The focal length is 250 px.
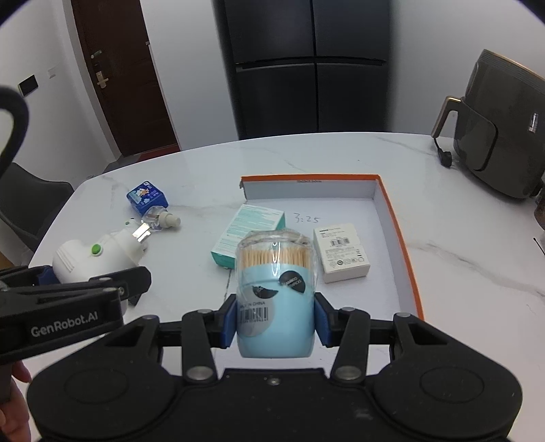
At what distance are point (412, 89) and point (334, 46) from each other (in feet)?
1.448

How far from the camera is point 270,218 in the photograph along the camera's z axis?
35.9 centimetres

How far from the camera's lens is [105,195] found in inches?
20.84

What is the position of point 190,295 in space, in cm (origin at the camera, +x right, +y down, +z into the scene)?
(-11.3, 7.7, 32.5)

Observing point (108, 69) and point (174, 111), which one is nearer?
point (174, 111)

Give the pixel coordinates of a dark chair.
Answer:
[31, 204]

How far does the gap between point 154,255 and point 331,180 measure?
0.311 m

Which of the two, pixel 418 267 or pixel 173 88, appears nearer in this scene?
pixel 418 267

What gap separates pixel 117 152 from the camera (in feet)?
6.901

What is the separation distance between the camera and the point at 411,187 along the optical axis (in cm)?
42.8

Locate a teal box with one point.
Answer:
[249, 228]

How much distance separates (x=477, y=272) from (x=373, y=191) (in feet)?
0.726

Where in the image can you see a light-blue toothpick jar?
(274,299)

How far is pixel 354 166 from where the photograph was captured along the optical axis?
48.5cm

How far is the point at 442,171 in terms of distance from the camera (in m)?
0.458

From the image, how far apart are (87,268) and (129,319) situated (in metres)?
0.217

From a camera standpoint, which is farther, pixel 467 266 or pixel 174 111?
pixel 174 111

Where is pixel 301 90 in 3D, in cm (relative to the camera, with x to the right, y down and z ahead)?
(13.9, -76.8, 114.6)

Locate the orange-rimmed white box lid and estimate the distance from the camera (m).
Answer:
[389, 212], 0.332 m

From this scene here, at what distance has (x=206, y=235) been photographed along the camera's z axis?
397 millimetres

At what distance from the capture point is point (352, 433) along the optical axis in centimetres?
3.7
